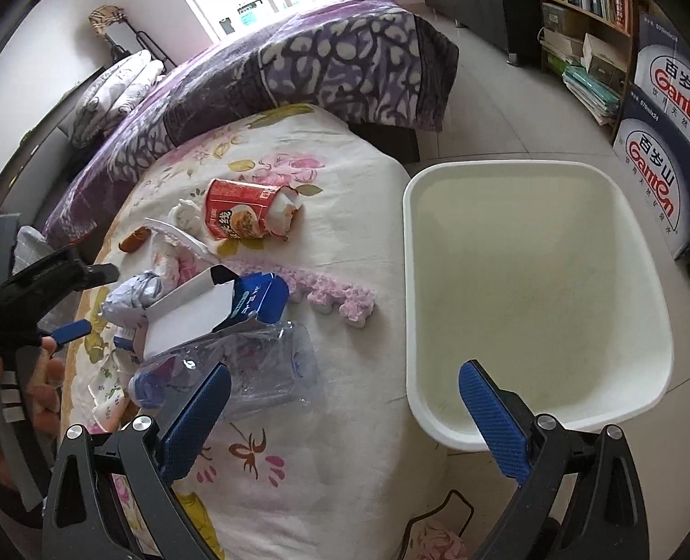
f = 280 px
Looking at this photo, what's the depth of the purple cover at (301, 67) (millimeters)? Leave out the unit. 372
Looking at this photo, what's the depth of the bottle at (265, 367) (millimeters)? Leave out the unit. 149
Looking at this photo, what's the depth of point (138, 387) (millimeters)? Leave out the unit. 175
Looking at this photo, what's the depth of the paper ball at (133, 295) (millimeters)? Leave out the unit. 215
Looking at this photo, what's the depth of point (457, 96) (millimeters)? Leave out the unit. 681
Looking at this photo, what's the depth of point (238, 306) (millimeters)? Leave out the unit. 175
